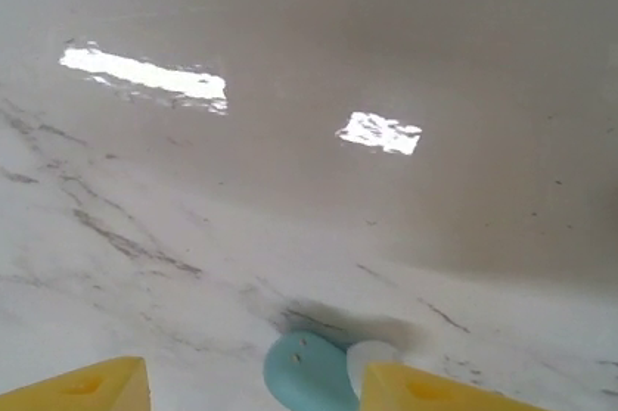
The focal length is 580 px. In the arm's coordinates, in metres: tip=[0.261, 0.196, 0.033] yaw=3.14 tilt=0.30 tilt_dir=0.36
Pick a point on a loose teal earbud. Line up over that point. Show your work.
Loose teal earbud: pixel (309, 377)
Where the gripper would land: (293, 275)
Gap right in the picture ≈ 0.006 m
Gap up in the picture ≈ -0.017 m
Picture right, in the arm's axes = (cos(yaw), sin(yaw)) = (cos(3.14), sin(3.14)) = (-1.000, 0.002)
Picture up, in the arm's axes = (-sin(yaw), cos(yaw)) = (-0.002, -1.000)
Move = gap right × picture right + gap up × picture up = 0.006 × (-1.000, 0.002) + (-0.017) × (-0.002, -1.000) = (-0.006, 0.017) m
Target = tip + move = (0.261, 0.196) + (-0.006, 0.017) = (0.255, 0.213) m
Distance to move = √((-0.006)² + 0.017²) = 0.018 m
Already lined up (within 0.02 m)? 0.018 < 0.02, so yes
